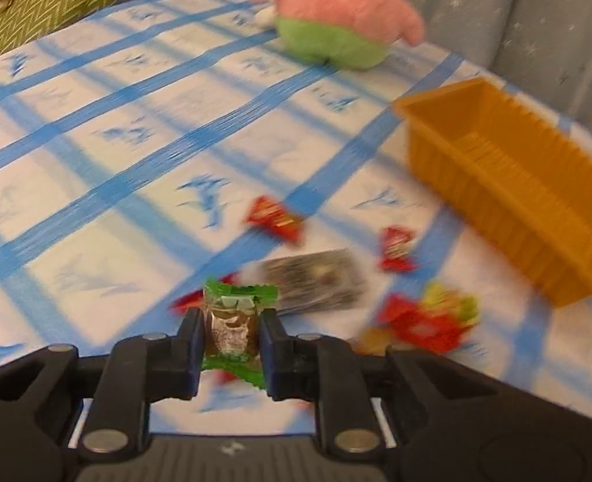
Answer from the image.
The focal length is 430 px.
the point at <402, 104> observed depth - 39.1 cm
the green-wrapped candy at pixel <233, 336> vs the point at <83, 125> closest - The green-wrapped candy at pixel <233, 336>
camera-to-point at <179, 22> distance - 58.5 cm
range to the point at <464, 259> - 37.0 cm
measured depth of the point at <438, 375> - 8.9 cm
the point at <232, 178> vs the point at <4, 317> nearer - The point at <4, 317>
